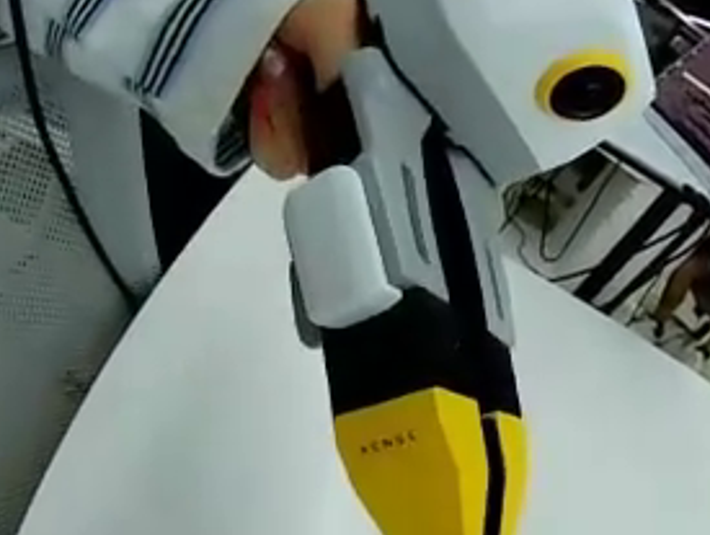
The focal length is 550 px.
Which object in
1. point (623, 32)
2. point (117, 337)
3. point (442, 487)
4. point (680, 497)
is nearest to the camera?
point (442, 487)

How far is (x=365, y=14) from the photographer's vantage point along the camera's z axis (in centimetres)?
14.5

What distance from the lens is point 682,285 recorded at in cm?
193.9

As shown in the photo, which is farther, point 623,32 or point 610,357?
point 610,357

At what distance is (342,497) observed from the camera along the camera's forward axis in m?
0.28

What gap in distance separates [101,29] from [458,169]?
0.13m

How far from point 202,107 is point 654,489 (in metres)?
0.45

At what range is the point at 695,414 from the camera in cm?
52.2

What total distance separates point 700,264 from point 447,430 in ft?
7.36

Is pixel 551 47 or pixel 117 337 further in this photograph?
pixel 117 337

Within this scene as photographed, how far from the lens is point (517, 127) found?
152 mm

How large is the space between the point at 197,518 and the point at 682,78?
0.84m

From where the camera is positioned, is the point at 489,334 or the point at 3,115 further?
the point at 3,115

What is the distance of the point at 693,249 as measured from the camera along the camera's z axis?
6.342 ft

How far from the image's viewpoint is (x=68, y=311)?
27.4cm

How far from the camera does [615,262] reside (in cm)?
81.0

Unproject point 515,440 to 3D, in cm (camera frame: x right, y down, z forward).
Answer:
(4.1, 4.4, 13.2)

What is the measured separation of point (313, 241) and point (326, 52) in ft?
0.20

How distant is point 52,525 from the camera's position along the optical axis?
205mm

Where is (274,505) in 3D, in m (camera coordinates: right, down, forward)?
(-0.044, 0.120, 0.261)

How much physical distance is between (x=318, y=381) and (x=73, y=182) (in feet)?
0.63

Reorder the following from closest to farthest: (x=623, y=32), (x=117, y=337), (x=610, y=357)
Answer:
(x=623, y=32) → (x=117, y=337) → (x=610, y=357)

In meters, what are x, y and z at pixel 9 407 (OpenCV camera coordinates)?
(-0.179, 0.058, 0.233)
